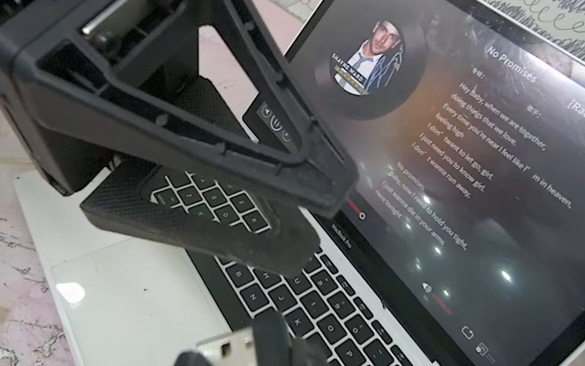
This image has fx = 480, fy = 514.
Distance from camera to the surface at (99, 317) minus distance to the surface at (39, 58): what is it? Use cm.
20.9 cm

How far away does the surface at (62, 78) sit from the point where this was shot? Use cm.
10.7 cm

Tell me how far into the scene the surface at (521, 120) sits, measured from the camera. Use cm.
34.7 cm

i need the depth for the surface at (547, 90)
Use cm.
33.9 cm

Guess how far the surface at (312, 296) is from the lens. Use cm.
36.9 cm

